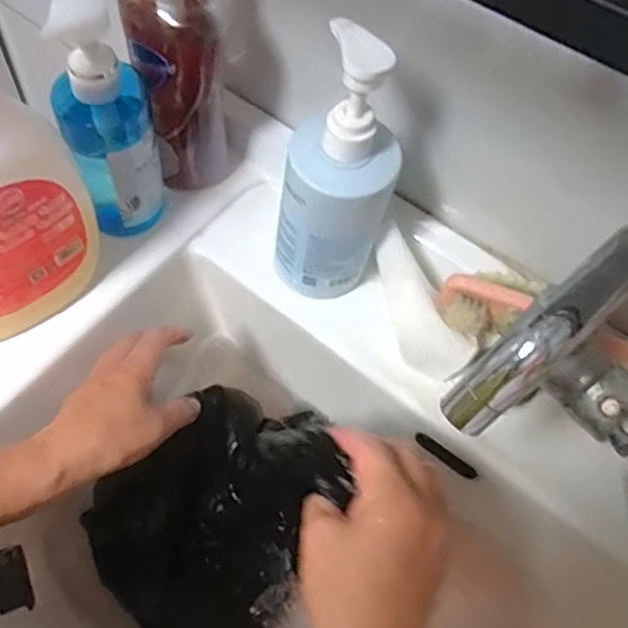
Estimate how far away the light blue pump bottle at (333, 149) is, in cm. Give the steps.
Edges: (379, 39), (302, 295)
Actual span ≈ 17.9 cm
Span in pixels = √((379 − 302)² + (295 − 39)²) = 267 px
Focal length ≈ 620 px
Depth = focal length × actual span ÷ span in pixels = 620 × 17.9 ÷ 267 = 41.6 cm
